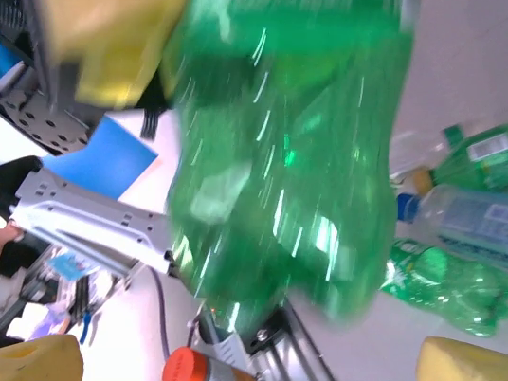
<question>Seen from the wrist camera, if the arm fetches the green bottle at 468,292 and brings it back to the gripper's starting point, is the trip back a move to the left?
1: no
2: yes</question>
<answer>2</answer>
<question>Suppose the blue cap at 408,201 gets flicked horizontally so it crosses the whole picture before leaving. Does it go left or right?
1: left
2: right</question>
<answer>1</answer>
